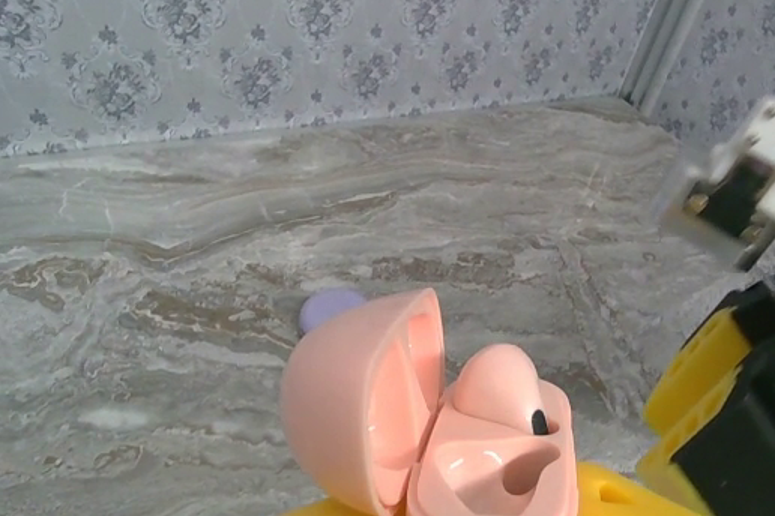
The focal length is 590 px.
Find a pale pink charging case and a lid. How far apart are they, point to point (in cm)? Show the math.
Pale pink charging case: at (383, 435), depth ≈ 6.6 cm
Lid: at (364, 378), depth ≈ 6.0 cm
Gap across the image ≈ 0.8 cm
Depth gap = 6.6 − 6.0 = 0.6 cm
Straight-line distance = √(gap across the image² + depth gap²) = √(0.8² + 0.6²) = 1.0 cm
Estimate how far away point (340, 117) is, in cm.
60.3
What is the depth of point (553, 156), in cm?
63.3
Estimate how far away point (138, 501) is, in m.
0.288
